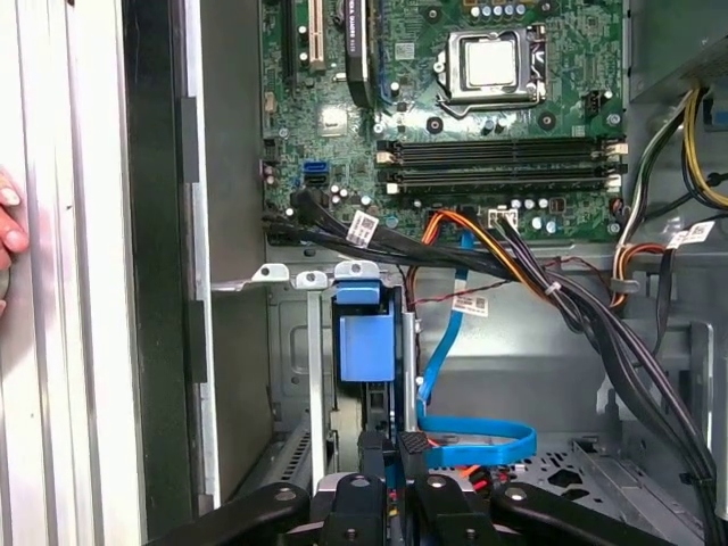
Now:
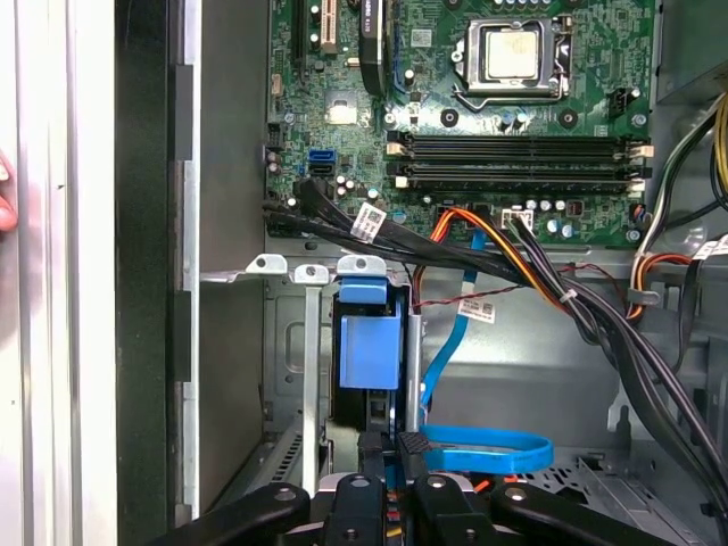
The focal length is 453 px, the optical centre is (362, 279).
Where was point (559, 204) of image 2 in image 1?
[542, 202]
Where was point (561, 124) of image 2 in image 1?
[540, 126]
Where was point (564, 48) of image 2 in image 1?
[540, 54]
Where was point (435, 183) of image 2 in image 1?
[424, 188]
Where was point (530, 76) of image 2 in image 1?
[509, 83]
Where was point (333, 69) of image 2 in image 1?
[323, 85]
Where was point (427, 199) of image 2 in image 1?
[417, 203]
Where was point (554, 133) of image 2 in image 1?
[534, 135]
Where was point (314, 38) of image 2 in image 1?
[303, 56]
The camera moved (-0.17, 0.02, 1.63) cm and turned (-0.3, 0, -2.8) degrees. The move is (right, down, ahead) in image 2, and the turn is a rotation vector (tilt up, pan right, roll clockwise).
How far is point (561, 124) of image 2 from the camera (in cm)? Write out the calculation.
Match in image 1: (540, 126)
Lens distortion: small
With the camera's turn undone = (540, 126) rotated by (0.3, 0, 2.8) degrees = (548, 132)
Shift in x = 548 - 561 = -13 px
Pixels from centre = 548 - 362 = 186 px
Depth = (focal length * move right - pixels from centre * move ahead) / shift = (453 * (-0.17) - 186 * 1.63) / (-13) = (-77.01 - 303.18) / (-13) = -380.19 / (-13) = 29.2 cm
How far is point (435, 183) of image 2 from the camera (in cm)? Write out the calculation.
Match in image 1: (424, 188)
Lens distortion: small
With the camera's turn undone = (424, 188) rotated by (0.3, 0, 2.8) degrees = (428, 189)
Shift in x = 428 - 435 = -7 px, too small to triangulate
Estimated depth ~ 27.5 cm
